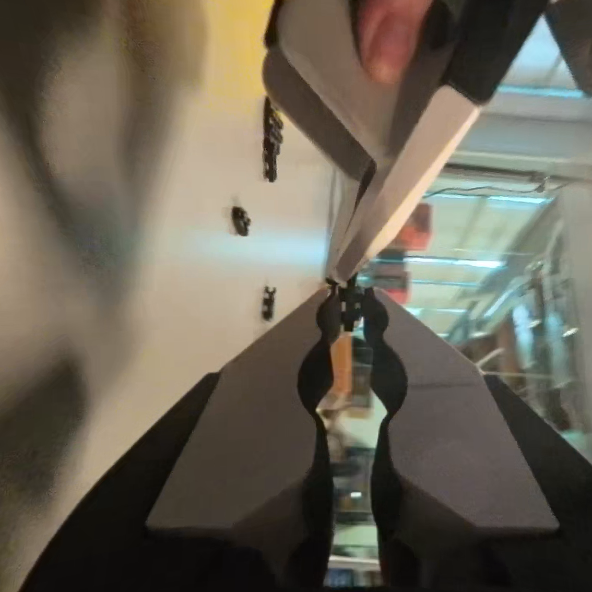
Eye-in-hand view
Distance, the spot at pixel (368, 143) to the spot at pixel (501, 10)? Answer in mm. 47 mm
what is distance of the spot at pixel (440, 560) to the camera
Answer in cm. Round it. 6 cm
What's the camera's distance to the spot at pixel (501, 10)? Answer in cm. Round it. 11 cm
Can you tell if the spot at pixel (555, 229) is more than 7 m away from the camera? No
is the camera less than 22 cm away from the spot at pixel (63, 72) Yes
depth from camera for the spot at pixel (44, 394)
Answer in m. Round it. 0.09 m
